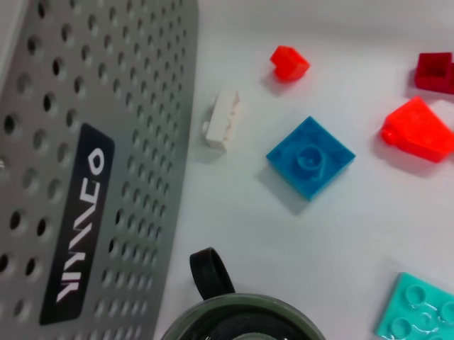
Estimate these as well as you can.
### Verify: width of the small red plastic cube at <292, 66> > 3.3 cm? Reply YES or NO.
NO.

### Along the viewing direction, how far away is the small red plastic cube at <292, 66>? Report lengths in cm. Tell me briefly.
Roughly 23.3 cm from the viewpoint.

